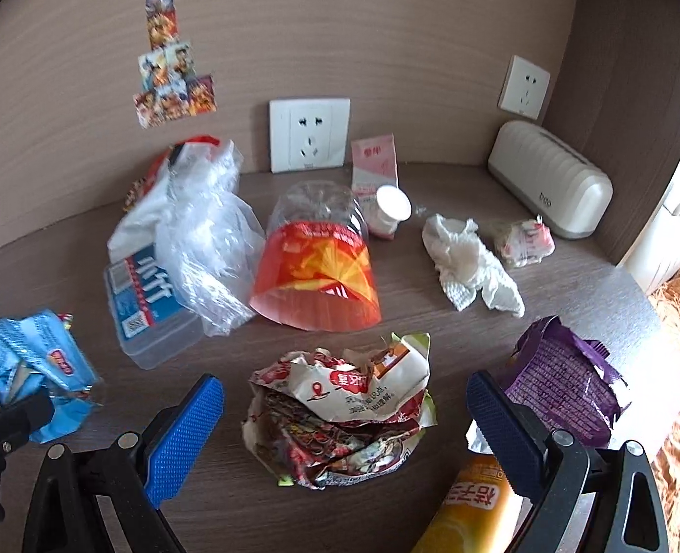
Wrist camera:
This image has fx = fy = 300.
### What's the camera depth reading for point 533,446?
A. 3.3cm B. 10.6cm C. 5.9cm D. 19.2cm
C

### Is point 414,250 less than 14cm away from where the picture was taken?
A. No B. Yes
A

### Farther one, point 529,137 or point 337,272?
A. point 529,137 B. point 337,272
A

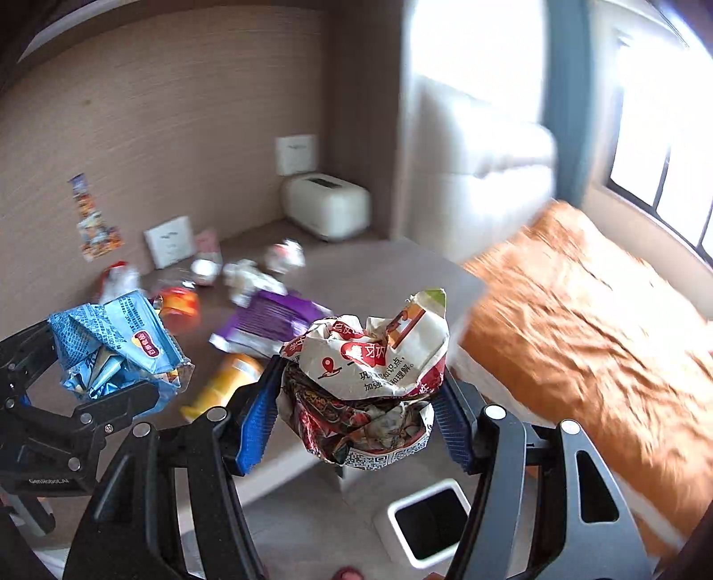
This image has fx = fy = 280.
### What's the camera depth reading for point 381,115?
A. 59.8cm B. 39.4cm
B

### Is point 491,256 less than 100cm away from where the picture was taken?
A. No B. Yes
B

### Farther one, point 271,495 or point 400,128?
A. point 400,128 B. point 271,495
B

